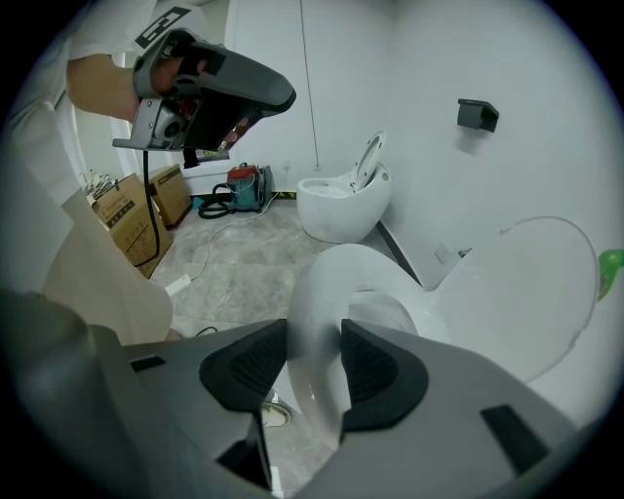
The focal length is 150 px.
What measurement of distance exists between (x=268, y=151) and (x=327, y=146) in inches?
24.50

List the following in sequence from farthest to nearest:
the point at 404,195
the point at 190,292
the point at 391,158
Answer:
the point at 391,158, the point at 404,195, the point at 190,292

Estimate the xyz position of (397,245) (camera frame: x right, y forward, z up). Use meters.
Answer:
(0.685, 1.100, 0.017)

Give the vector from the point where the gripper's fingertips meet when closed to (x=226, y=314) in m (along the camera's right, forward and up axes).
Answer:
(-0.463, 0.587, -0.313)

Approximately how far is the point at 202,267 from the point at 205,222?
0.630 metres

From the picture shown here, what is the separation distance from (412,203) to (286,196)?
134.5 cm

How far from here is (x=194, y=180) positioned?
56.46 inches

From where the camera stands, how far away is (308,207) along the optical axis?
994 mm

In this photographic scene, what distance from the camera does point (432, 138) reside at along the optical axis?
640 millimetres

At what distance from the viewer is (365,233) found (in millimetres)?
1103

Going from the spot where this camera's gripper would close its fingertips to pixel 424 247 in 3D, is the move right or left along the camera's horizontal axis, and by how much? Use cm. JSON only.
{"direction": "right", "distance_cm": 72.6}

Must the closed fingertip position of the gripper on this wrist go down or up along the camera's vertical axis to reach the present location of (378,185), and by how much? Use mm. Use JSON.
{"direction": "up", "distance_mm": 430}

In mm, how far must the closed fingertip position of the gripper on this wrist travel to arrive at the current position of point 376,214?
1008

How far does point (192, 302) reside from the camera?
70.3cm

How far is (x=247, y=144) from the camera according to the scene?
51.53 inches

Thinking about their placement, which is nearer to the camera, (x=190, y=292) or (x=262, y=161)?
(x=190, y=292)

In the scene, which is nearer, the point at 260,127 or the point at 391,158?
the point at 391,158

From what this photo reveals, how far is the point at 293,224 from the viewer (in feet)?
4.432

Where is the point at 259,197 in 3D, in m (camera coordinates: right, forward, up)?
(-0.555, 1.443, 0.521)

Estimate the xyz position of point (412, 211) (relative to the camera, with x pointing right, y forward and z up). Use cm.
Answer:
(71.4, 91.9, 25.2)

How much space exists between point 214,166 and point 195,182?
366mm

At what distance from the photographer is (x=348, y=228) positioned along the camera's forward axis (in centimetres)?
103.5

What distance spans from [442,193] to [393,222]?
1.708 feet

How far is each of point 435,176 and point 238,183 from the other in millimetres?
1550

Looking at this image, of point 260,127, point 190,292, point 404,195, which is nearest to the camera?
point 190,292

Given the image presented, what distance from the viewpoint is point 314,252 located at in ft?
3.600

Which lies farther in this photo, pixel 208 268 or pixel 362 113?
pixel 362 113
